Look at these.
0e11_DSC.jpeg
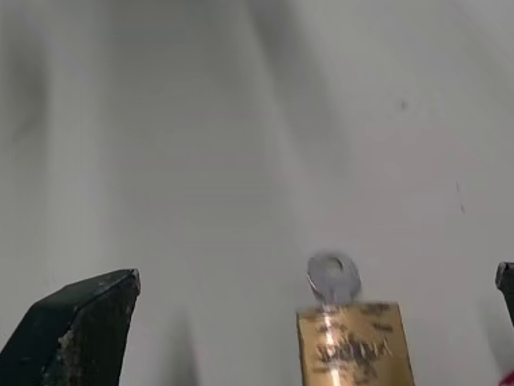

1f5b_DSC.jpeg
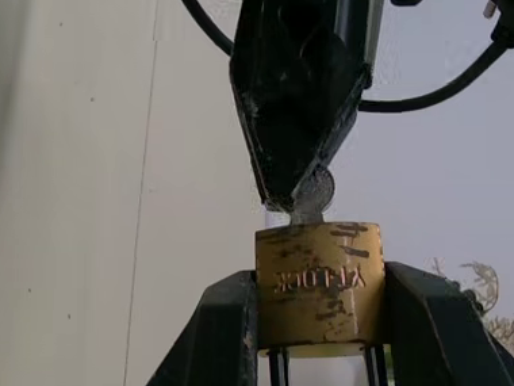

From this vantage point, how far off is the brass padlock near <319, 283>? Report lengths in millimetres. About 91 mm
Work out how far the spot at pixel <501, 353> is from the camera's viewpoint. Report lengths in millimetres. About 68 mm
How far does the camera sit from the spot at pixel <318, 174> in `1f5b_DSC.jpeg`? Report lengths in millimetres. About 103 mm
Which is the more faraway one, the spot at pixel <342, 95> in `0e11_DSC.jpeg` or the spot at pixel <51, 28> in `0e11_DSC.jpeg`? The spot at pixel <51, 28> in `0e11_DSC.jpeg`
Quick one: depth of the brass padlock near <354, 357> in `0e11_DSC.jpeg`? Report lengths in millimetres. About 117 mm
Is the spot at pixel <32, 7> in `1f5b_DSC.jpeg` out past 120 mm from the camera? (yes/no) Yes
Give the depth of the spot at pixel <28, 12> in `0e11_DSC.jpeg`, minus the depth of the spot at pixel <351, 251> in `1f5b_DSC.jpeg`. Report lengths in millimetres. 120 mm
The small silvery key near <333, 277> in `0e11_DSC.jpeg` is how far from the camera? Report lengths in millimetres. About 137 mm
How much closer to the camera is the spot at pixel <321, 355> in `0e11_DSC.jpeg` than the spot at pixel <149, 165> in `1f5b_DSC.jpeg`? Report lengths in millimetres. 252 mm
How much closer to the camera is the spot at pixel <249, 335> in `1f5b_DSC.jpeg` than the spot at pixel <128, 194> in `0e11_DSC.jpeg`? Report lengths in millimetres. 81 mm
